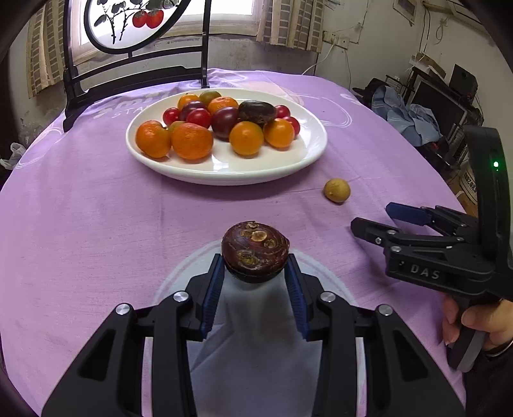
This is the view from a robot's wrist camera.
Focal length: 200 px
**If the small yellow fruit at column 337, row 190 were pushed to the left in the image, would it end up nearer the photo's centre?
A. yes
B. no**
A

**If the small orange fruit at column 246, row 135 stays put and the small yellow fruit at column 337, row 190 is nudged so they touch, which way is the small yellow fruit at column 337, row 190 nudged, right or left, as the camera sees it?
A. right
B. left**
B

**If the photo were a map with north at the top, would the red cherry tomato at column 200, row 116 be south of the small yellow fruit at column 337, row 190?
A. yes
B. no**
B

